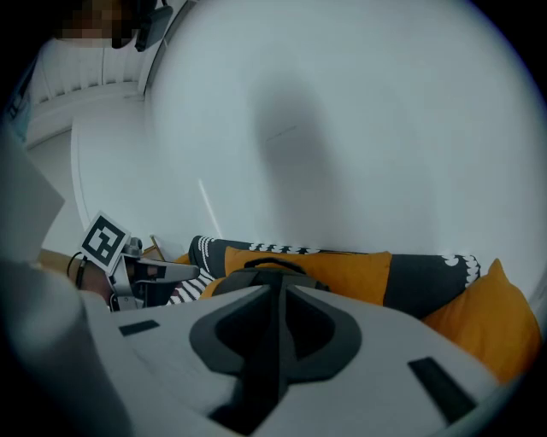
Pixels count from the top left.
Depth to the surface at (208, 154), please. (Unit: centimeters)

56.1 cm, roughly.

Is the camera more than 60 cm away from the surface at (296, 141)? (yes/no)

No

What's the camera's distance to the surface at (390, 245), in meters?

Its depth is about 0.266 m.

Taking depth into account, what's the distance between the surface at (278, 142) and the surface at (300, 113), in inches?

I'd say 4.0 in.

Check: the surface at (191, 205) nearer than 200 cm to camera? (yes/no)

Yes

